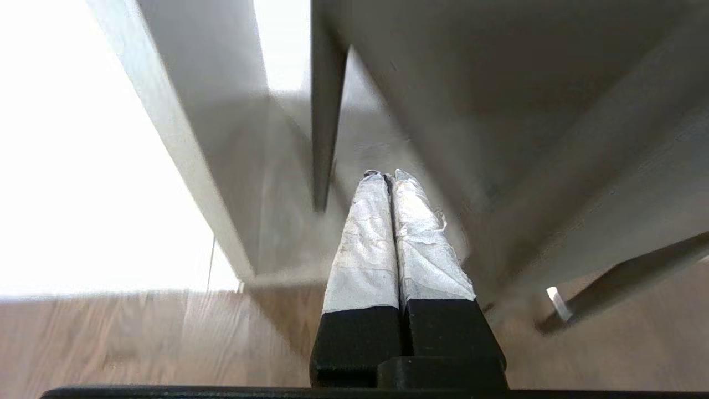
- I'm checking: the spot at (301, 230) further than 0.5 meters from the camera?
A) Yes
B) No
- A
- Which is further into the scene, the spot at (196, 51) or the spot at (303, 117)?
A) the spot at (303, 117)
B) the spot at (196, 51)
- A
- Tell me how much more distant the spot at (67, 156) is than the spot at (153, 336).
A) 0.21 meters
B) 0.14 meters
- A
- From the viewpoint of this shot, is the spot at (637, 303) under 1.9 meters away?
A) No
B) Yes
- B
